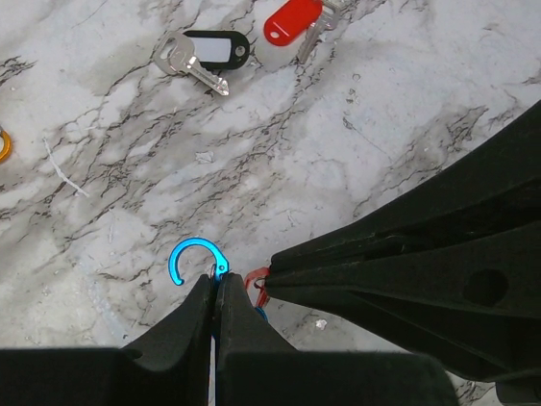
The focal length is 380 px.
[request] Give the 3D distance separating the black-tagged key at (221,50) and the red-tagged key at (296,14). Measure in mm.
[reply] 66 millimetres
[request] How far off is the red-tagged key at (296,14) from whoever took this picture? Measure in mm.
[reply] 252 millimetres
[request] For this photo, is the blue clip at (221,268) or the black-tagged key at (221,50) closer to the camera?
[reply] the blue clip
[request] To pick up the black-tagged key at (221,50), how wide is it across? Measure in mm.
[reply] 23 millimetres
